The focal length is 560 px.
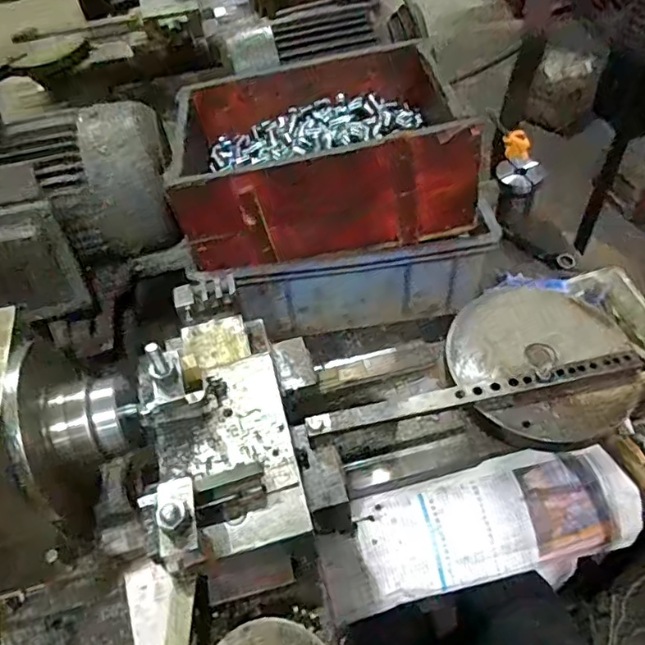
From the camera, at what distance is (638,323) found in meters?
0.757

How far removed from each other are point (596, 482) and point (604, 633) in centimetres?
76.6

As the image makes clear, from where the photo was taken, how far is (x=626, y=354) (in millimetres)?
560

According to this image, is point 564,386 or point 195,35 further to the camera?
point 195,35

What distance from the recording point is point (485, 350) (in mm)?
588

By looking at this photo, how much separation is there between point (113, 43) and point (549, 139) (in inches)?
76.66

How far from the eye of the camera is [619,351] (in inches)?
22.27

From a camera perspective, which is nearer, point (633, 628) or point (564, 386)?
point (564, 386)

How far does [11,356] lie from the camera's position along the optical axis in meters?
0.430

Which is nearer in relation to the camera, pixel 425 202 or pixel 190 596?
pixel 190 596

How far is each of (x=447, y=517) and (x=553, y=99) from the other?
2.330 m

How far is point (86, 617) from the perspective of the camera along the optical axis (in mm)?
575

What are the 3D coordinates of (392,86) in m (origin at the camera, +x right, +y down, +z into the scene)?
(0.100, -0.336, 0.793)

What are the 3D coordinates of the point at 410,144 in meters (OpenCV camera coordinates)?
(0.096, -0.194, 0.608)

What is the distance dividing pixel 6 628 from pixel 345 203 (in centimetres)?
58.8

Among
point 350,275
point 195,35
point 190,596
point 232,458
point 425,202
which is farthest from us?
point 195,35

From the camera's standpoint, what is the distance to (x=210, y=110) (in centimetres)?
77.3

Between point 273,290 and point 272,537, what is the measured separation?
0.383m

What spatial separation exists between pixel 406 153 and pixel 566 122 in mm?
2159

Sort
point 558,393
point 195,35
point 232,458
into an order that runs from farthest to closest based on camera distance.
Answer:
point 195,35
point 558,393
point 232,458

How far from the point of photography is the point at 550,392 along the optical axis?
1.815 feet

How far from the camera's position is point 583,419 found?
20.92 inches

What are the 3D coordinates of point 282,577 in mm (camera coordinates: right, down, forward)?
(-32, 204, 446)
